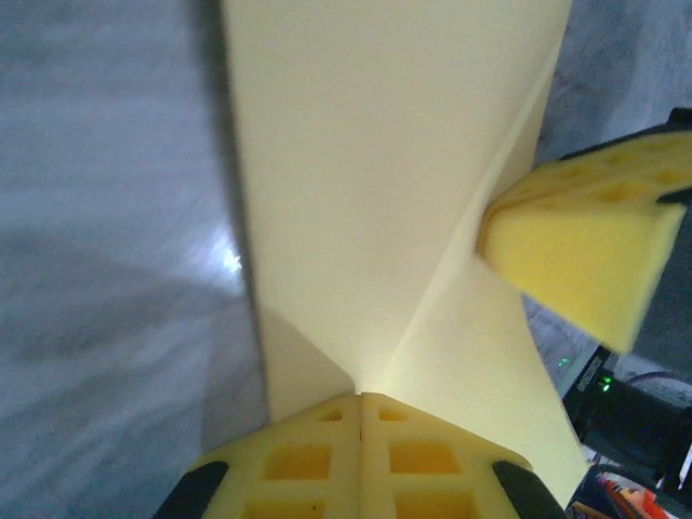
The camera is separated from pixel 492,102 by nine centimetres.
For pixel 515,185 versus pixel 611,318, the deeper object is pixel 515,185.
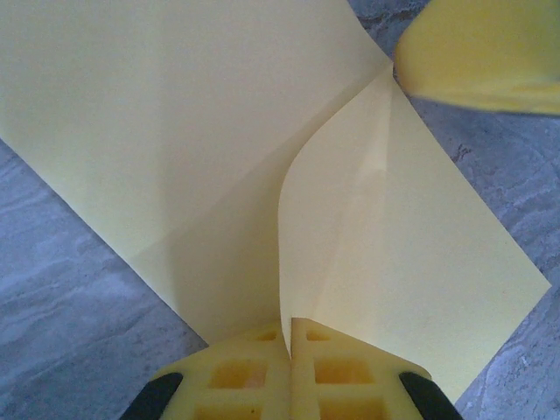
The camera is separated from pixel 142,115 by eight centimetres.
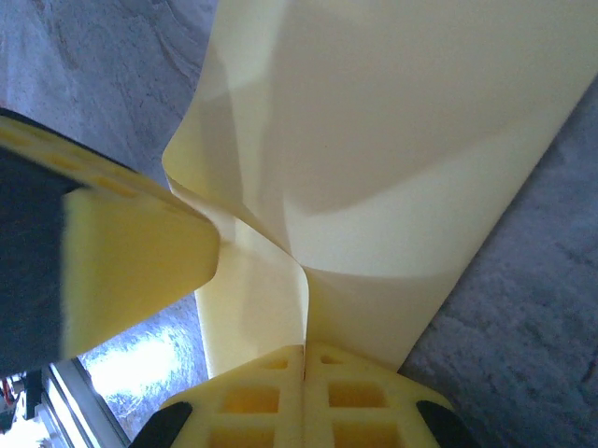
The camera is separated from pixel 206,49 by eleven centimetres.
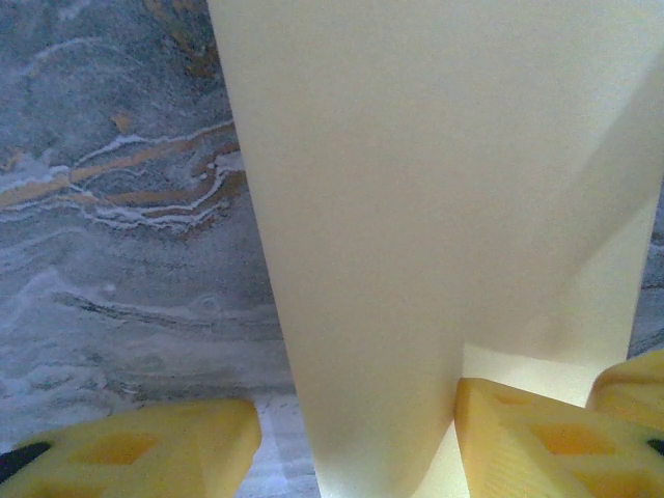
The camera is separated from pixel 90,245 by seven centimetres.
